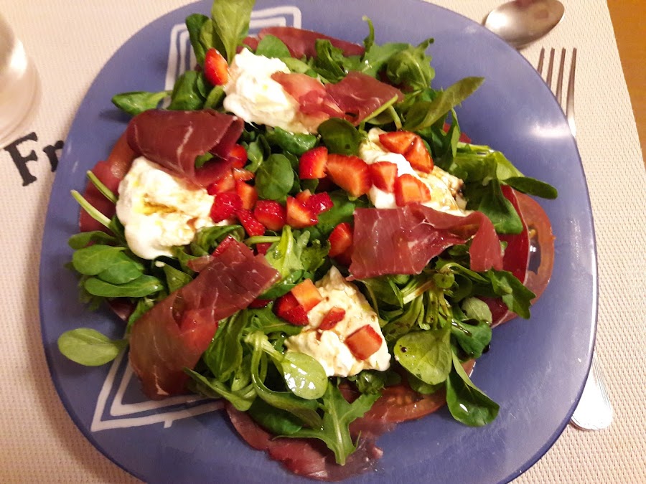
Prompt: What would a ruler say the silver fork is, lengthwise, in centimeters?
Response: 20.5

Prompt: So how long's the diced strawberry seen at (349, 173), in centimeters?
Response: 2.6

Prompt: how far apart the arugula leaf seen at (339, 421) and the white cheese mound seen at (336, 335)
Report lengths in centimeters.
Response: 4.1

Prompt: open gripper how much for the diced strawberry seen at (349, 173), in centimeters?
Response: 1.7

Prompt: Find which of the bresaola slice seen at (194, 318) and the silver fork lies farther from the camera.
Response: silver fork

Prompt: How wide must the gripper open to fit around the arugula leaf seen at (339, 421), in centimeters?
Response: 2.2

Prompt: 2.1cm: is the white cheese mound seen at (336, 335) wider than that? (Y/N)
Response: Y.

